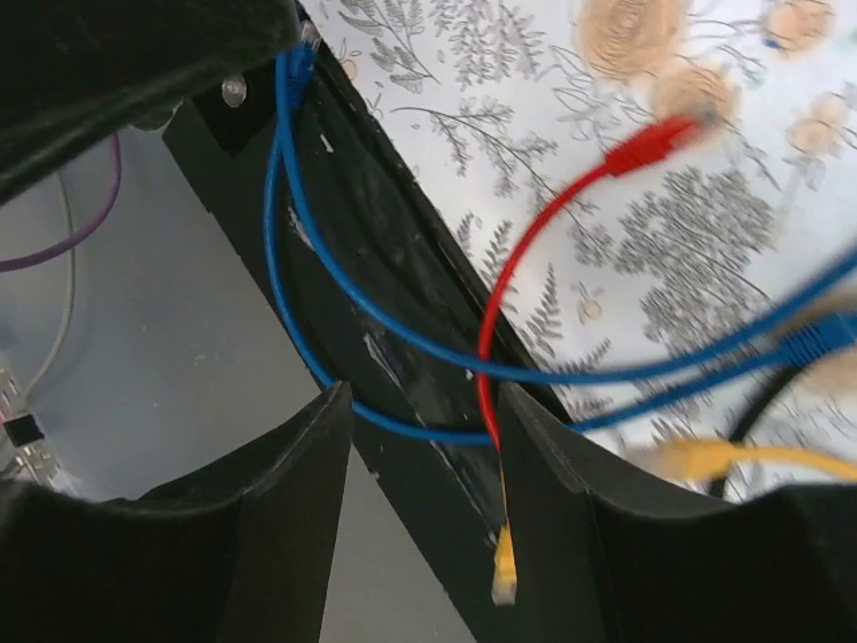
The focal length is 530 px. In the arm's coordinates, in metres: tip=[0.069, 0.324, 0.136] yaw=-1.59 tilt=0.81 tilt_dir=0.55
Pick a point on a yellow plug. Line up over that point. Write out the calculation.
Yellow plug: at (504, 588)
Where the gripper would land: (549, 321)
Gap right in the image ≈ -0.018 m
Gap up in the image ≈ -0.155 m
Image right, in the arm's axes = (cos(yaw), sin(yaw)) = (cos(-1.59), sin(-1.59)) = (-0.019, -1.000)
Image up, in the arm's axes = (-sin(yaw), cos(yaw)) = (1.000, -0.019)
Move = gap right · image right + gap up · image up = -0.018 · (-0.019, -1.000) + (-0.155) · (1.000, -0.019) = (-0.155, 0.021) m
Target = tip + move = (0.069, 0.324) + (-0.155, 0.021) = (-0.086, 0.345) m
Distance to move = √((-0.155)² + 0.021²) = 0.156 m
Lined up already (within 0.02 m)? 0.156 ≥ 0.02, so no
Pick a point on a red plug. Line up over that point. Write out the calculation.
Red plug: at (656, 141)
Where the gripper would land: (549, 321)
Gap right in the image ≈ 0.041 m
Gap up in the image ≈ 0.079 m
Image right, in the arm's axes = (cos(yaw), sin(yaw)) = (cos(-1.59), sin(-1.59)) = (-0.019, -1.000)
Image up, in the arm's axes = (-sin(yaw), cos(yaw)) = (1.000, -0.019)
Move = gap right · image right + gap up · image up = 0.041 · (-0.019, -1.000) + 0.079 · (1.000, -0.019) = (0.078, -0.043) m
Target = tip + move = (0.069, 0.324) + (0.078, -0.043) = (0.147, 0.281) m
Distance to move = √(0.078² + (-0.043)²) = 0.089 m
Lined up already (within 0.02 m)? 0.089 ≥ 0.02, so no
